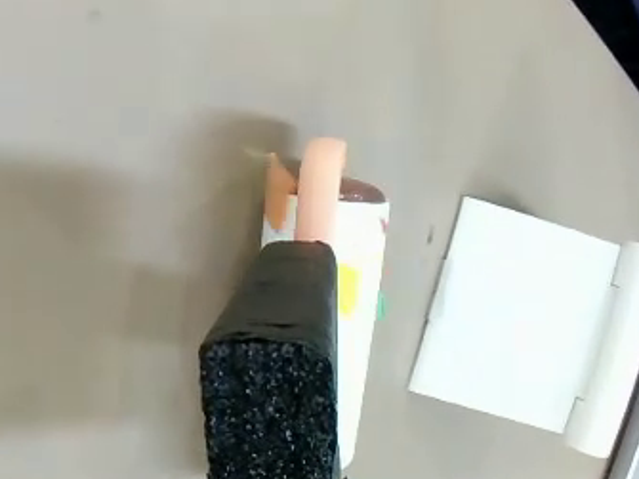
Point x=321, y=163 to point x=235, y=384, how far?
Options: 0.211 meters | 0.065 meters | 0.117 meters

0.117 meters

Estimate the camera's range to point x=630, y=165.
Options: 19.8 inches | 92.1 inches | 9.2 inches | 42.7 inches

19.8 inches

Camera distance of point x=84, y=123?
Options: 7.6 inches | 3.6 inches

7.6 inches

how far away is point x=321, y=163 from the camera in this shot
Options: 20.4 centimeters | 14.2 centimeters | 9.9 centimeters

20.4 centimeters

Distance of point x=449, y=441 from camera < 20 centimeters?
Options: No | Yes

No

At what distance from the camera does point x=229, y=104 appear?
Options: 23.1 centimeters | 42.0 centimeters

23.1 centimeters

